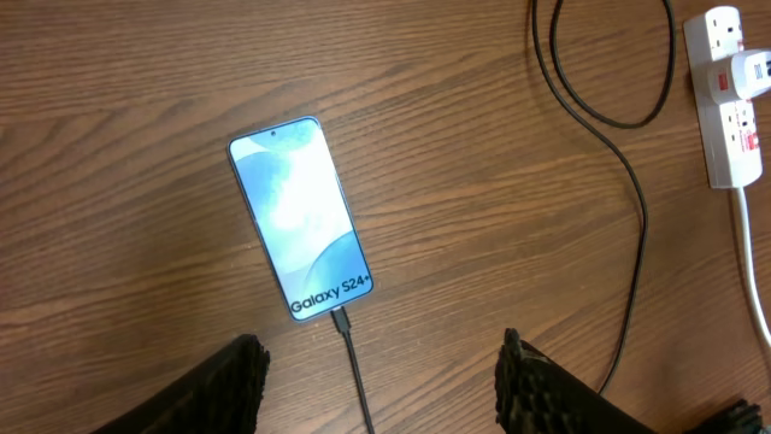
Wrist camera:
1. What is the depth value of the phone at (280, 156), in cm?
31.3
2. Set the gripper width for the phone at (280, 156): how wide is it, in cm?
7.5
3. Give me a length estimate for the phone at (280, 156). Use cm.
15.6
